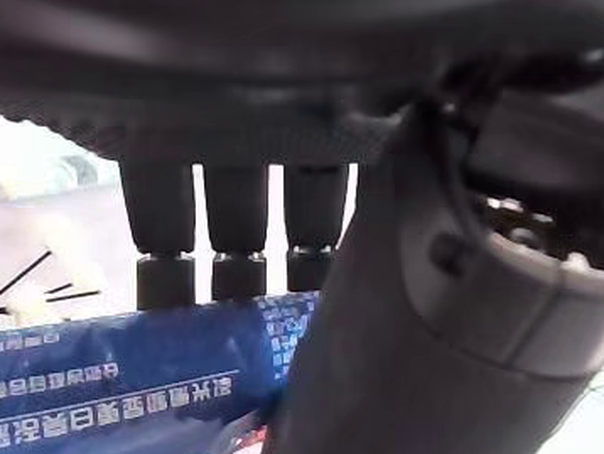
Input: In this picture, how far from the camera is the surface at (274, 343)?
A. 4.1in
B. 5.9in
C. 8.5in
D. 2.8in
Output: A
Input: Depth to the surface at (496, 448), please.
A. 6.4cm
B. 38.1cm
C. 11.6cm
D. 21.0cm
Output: A
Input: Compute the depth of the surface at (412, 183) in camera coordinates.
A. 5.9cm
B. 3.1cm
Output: A
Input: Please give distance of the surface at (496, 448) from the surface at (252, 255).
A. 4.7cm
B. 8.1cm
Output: B
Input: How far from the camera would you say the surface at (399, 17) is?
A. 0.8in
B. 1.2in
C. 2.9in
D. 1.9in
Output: D
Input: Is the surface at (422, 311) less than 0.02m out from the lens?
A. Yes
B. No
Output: B
